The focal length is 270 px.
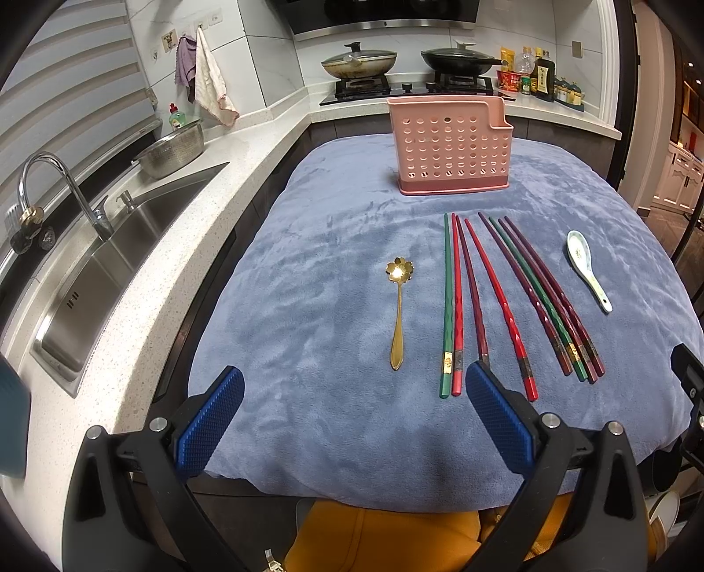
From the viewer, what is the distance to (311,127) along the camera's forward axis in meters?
0.826

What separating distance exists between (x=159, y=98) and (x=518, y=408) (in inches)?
50.97

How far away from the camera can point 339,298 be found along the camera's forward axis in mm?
278

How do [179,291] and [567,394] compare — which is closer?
[567,394]

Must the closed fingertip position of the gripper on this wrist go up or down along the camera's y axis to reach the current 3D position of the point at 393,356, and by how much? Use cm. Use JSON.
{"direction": "down", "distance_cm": 2.6}

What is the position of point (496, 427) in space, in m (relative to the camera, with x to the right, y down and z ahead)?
(0.053, 0.052, 0.078)

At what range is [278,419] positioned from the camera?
20.5cm

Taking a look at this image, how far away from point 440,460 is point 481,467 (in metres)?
0.033

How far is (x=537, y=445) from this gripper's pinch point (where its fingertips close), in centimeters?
9.4

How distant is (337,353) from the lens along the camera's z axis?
24.0 cm

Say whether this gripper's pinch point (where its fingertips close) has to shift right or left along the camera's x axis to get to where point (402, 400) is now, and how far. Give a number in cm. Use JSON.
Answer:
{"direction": "right", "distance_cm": 4.1}

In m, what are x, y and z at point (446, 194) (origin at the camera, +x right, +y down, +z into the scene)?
(0.145, -0.140, 0.382)

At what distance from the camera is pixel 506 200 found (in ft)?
1.124

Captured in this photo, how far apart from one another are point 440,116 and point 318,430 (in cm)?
38.6

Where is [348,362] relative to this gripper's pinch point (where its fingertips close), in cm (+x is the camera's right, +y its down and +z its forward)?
(-0.3, 3.3, 10.2)

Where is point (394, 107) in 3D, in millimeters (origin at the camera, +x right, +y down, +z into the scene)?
(57, -237, 301)

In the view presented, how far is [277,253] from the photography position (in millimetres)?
344

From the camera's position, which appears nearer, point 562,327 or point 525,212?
point 562,327

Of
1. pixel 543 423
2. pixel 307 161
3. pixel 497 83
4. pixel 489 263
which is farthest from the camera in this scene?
pixel 497 83

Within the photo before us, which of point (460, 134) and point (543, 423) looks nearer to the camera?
point (543, 423)

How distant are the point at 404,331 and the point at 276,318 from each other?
0.131 metres

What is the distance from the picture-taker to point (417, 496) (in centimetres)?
15.0

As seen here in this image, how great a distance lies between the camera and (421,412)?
192 millimetres

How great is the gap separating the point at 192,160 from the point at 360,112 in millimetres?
570

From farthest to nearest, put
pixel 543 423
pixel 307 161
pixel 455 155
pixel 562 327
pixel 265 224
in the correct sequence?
1. pixel 307 161
2. pixel 265 224
3. pixel 455 155
4. pixel 562 327
5. pixel 543 423

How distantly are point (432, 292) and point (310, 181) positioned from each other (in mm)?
346

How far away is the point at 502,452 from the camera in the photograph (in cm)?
7.0
